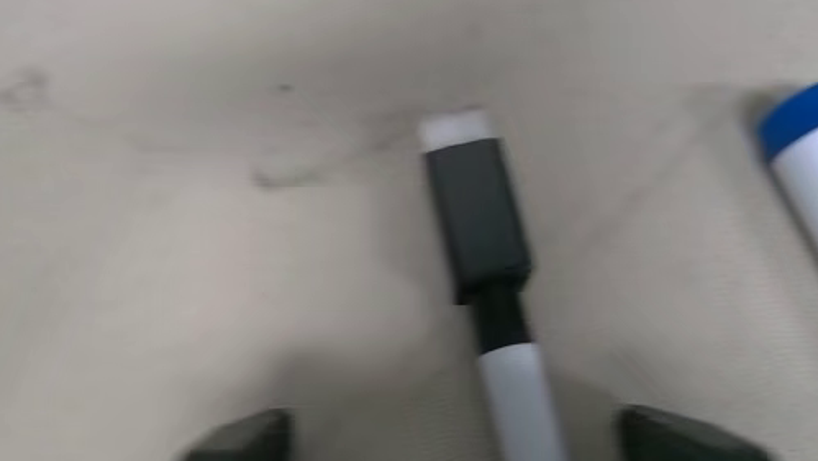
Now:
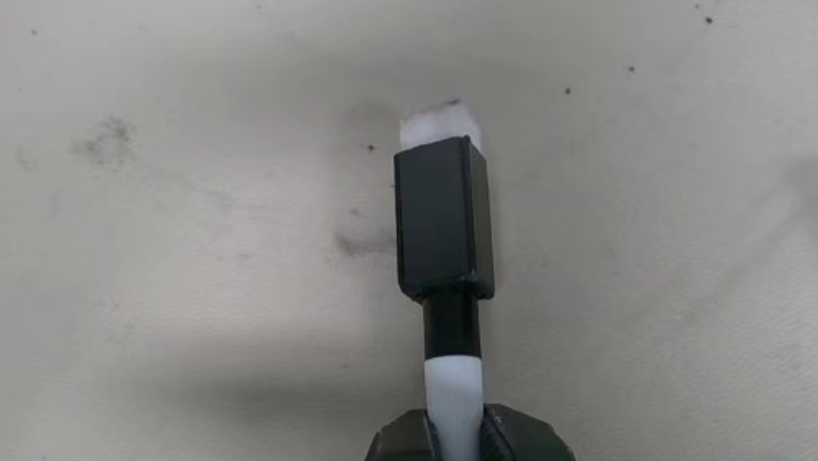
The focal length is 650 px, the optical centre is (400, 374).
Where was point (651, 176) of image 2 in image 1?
[559, 108]
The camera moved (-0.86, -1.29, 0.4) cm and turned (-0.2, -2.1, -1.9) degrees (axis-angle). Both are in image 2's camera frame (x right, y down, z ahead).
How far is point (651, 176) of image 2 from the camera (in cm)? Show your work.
In image 1: (559, 108)
Lens distortion: small
With the camera's turn undone = (559, 108) rotated by (0.2, 2.1, 1.9) degrees = (594, 109)
Shift in y = 109 - 176 = -67 px
Pixels from centre = 109 - 374 = -265 px
Depth = (focal length * move down - pixels from centre * move ahead) / shift = (650 * (-1.29) - (-265) * 0.4) / (-67) = (-838.5 - (-106)) / (-67) = -732.5 / (-67) = 10.9 cm
